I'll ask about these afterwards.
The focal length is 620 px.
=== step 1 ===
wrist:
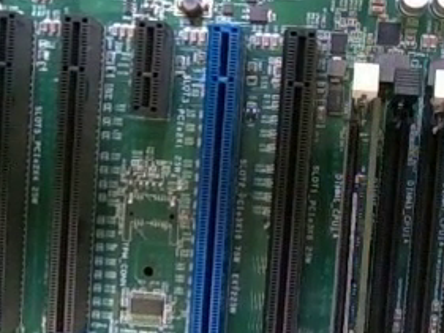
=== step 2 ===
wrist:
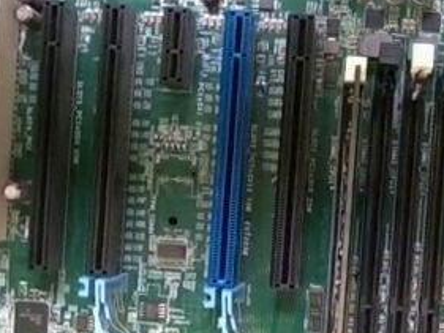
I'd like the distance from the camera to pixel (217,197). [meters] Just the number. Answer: 0.208
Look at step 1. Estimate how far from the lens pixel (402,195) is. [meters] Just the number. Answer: 0.169
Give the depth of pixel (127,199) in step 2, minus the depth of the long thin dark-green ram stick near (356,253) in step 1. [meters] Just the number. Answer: 0.048
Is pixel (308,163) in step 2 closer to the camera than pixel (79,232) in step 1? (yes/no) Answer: No.
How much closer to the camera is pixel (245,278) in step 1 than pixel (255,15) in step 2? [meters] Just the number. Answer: 0.038
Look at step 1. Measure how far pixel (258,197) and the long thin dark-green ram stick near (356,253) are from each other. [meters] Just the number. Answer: 0.032
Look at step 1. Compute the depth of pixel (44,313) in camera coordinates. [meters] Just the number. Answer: 0.187
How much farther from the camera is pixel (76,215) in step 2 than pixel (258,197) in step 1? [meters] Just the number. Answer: 0.041
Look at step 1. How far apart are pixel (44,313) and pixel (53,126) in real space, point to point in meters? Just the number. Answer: 0.055
